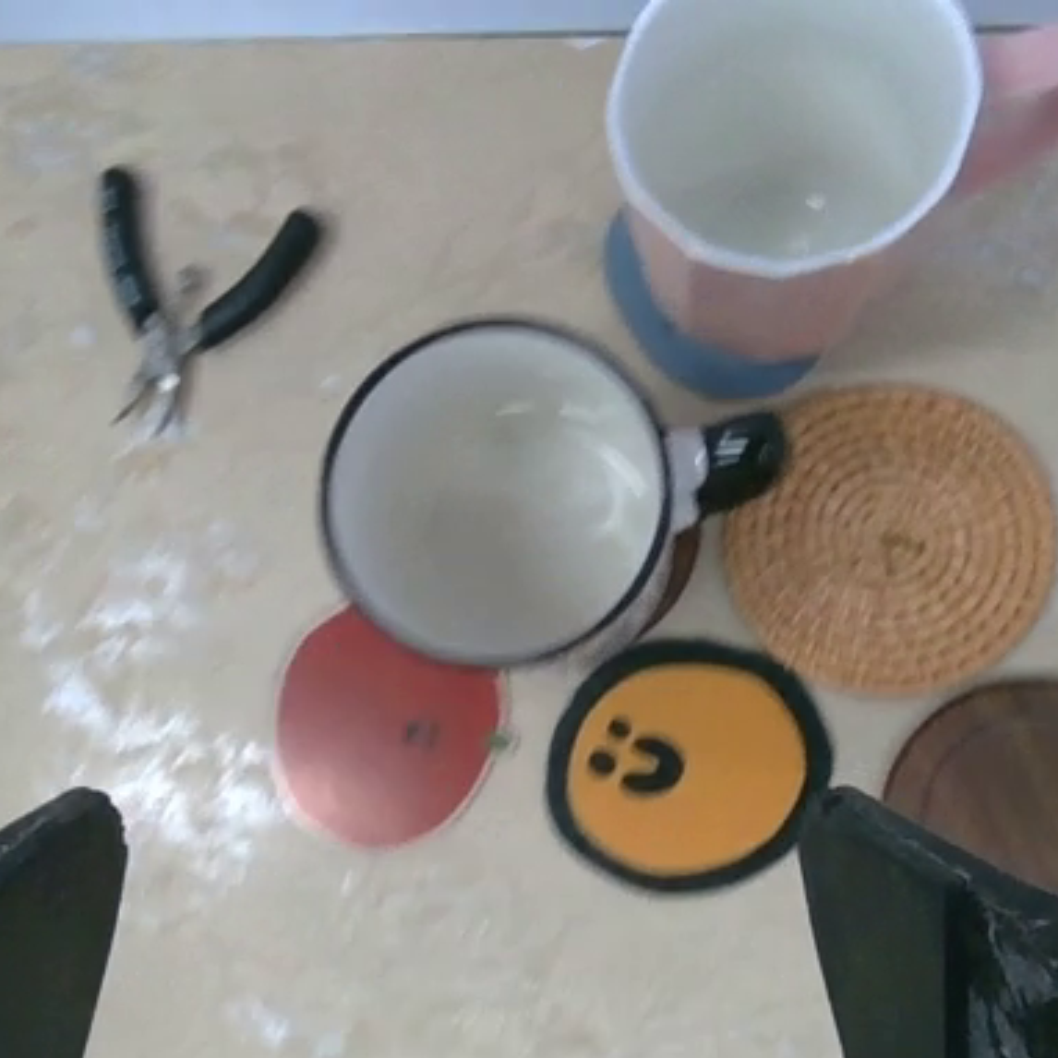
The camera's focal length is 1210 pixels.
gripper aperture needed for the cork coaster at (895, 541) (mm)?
99 mm
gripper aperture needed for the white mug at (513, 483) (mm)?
92 mm
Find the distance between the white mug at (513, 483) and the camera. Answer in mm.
309 mm
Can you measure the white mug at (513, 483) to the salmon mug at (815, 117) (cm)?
12.7 cm
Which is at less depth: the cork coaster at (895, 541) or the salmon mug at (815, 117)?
the salmon mug
